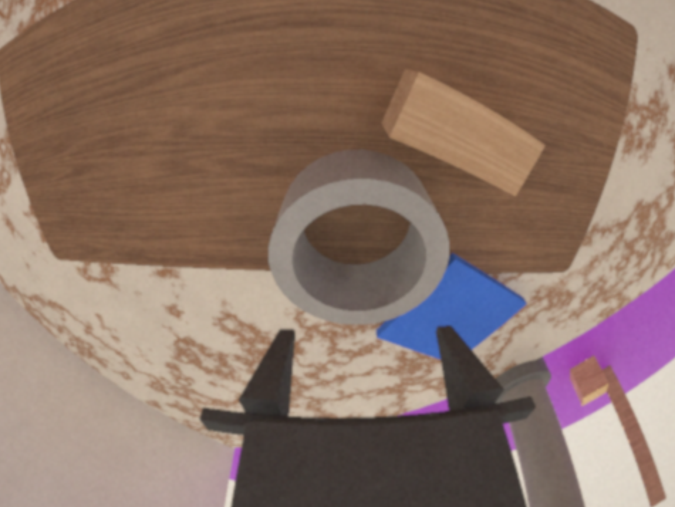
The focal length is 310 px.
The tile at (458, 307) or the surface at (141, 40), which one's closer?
surface at (141, 40)

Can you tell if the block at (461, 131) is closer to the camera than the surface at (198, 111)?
yes

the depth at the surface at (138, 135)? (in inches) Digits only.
6.7

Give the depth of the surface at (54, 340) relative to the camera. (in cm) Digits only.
33.9

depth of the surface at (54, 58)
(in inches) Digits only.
4.9

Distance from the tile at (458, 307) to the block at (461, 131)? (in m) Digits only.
0.160

